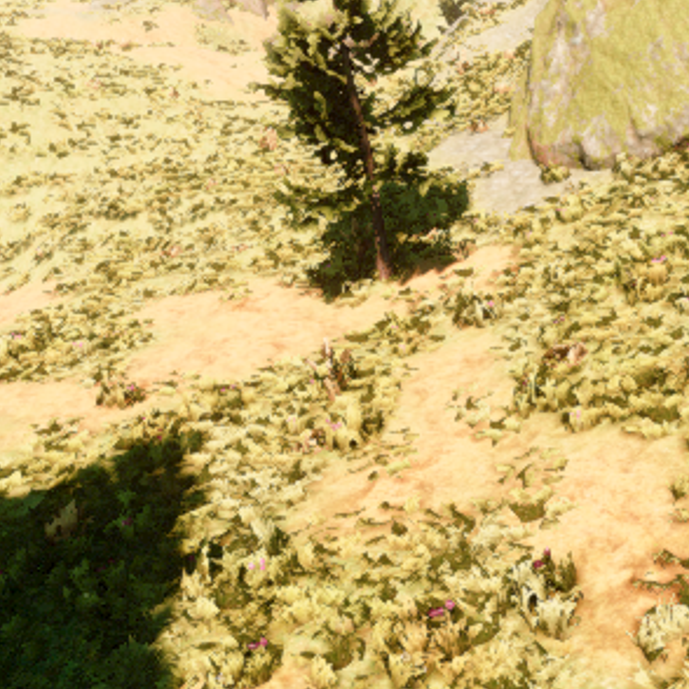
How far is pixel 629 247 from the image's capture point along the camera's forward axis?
1039cm

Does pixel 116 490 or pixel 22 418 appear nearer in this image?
pixel 116 490

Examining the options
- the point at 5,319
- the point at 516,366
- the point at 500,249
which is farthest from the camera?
the point at 5,319

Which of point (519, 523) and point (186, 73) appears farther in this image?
point (186, 73)

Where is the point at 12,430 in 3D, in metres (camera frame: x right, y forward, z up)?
(-4.19, 10.47, -0.99)

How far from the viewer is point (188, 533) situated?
785cm

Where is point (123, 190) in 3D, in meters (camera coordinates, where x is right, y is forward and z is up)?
(-5.35, 18.80, 3.89)

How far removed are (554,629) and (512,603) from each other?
19.6 inches

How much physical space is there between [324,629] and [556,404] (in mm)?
3421

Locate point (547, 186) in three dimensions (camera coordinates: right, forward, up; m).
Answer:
(3.78, 13.30, 2.96)

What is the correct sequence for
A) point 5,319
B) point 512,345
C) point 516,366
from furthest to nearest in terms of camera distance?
point 5,319, point 512,345, point 516,366

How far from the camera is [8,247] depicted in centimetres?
1878

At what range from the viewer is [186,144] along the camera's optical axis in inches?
790

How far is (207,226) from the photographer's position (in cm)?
1718

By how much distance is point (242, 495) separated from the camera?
825cm

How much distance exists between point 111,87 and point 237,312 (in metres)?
11.0

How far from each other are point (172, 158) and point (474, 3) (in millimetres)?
14108

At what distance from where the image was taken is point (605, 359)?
8.45 meters

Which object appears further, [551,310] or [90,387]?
[90,387]

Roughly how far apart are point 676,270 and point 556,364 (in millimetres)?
2301

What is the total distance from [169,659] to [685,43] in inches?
464

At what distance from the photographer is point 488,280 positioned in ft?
37.5

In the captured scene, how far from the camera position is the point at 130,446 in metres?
9.47
